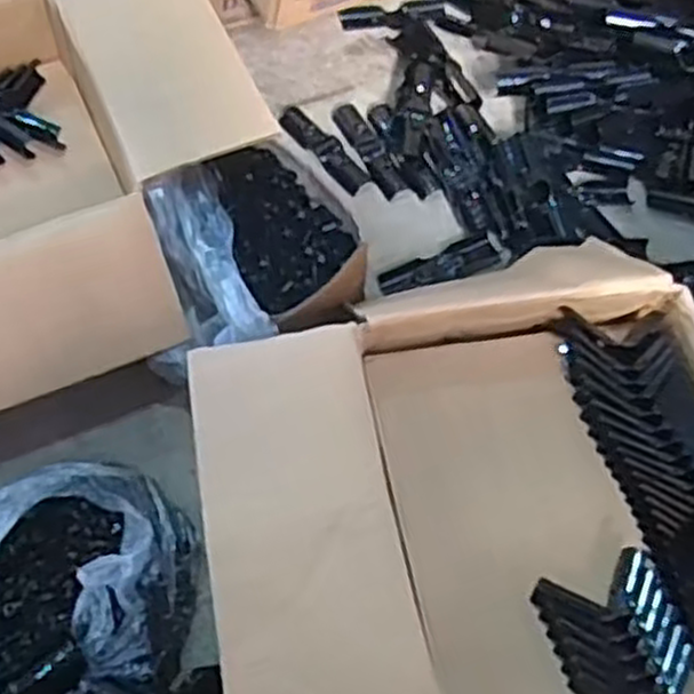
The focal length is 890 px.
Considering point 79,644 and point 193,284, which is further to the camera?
point 193,284

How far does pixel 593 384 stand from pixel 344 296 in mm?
225

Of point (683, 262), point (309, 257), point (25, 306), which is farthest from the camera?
point (683, 262)

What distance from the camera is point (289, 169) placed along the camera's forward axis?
861 millimetres

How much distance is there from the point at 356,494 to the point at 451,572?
0.119 meters

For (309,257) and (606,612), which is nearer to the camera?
(606,612)

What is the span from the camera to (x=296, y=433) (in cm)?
66.8

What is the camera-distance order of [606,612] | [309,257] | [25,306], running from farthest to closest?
[309,257] > [25,306] > [606,612]

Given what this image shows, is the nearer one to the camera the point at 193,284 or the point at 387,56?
the point at 193,284

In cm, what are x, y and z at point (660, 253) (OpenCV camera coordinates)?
(31.6, -9.5, 91.8)

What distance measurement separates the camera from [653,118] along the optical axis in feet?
3.161

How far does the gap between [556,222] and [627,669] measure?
1.439 feet

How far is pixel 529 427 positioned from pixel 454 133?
1.171 feet

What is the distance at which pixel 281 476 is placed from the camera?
65.5cm

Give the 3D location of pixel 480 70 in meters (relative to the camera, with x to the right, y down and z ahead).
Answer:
(0.154, -0.318, 1.022)

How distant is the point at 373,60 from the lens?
103.2 cm

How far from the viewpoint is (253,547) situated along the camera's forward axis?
0.628m

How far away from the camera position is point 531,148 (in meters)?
0.922

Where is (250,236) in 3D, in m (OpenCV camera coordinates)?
(-0.091, -0.106, 0.840)

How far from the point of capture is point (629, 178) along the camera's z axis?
95.2cm

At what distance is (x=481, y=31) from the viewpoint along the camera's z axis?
1032 millimetres

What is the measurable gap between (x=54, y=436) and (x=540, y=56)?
651mm

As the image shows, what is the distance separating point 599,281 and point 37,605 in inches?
20.64
